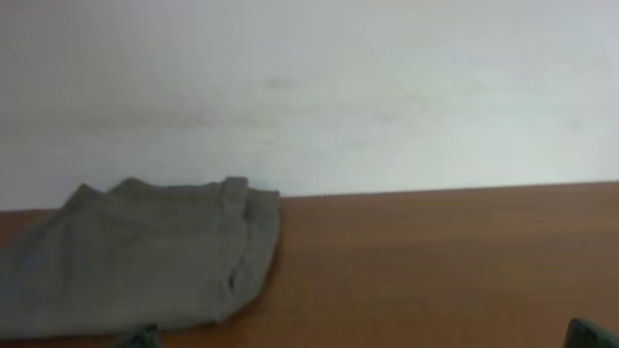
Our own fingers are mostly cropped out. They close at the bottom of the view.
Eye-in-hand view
Left/right offset of the grey cloth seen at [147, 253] with respect to the end effector (m)? -> Left 0.246 m
What's the approach-axis offset to the grey cloth from the fingertips (m)? -> 0.312 m
